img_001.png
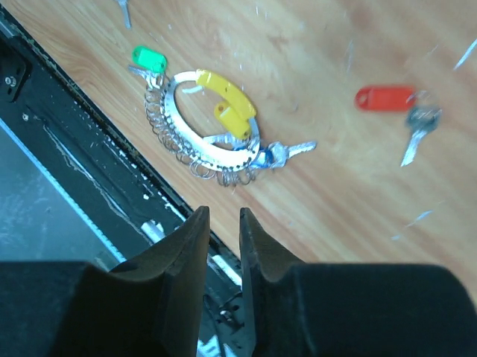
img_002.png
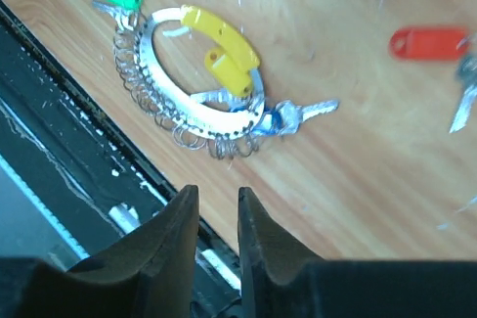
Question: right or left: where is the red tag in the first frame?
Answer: right

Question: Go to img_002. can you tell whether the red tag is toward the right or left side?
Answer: right

